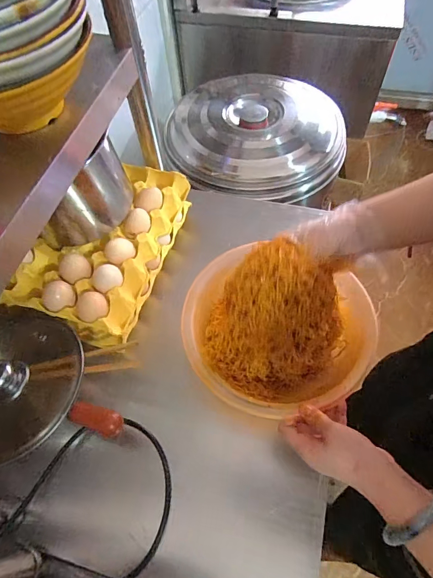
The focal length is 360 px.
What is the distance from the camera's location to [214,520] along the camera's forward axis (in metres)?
0.616

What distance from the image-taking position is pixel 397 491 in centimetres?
31.4

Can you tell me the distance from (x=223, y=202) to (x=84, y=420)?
0.442 meters

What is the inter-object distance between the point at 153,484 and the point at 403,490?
52.4cm

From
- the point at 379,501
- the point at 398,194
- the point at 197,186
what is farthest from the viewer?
the point at 197,186

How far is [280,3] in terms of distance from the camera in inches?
39.34

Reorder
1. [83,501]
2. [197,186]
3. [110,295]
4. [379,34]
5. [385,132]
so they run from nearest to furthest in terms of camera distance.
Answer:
[110,295] → [83,501] → [197,186] → [379,34] → [385,132]

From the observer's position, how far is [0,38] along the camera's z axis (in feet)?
0.927

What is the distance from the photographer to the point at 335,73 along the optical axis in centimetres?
106.8

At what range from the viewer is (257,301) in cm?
34.7

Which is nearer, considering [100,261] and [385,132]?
[100,261]

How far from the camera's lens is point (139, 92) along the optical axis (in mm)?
525

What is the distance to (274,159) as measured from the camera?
0.752 metres

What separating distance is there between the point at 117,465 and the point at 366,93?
119.6 cm

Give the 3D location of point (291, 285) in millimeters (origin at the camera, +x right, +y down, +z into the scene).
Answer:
(71, -3, 343)

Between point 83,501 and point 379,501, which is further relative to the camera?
point 83,501

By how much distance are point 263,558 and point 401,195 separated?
58.3 centimetres

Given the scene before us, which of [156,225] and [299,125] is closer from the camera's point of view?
[156,225]

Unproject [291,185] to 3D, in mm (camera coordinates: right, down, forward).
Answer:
(156, -214, 755)

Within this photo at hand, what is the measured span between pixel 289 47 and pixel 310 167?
0.490 metres

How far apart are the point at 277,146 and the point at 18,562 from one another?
775mm

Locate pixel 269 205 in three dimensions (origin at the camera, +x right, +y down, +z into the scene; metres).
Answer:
(0.096, -0.153, 0.666)

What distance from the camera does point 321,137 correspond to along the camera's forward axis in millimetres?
839
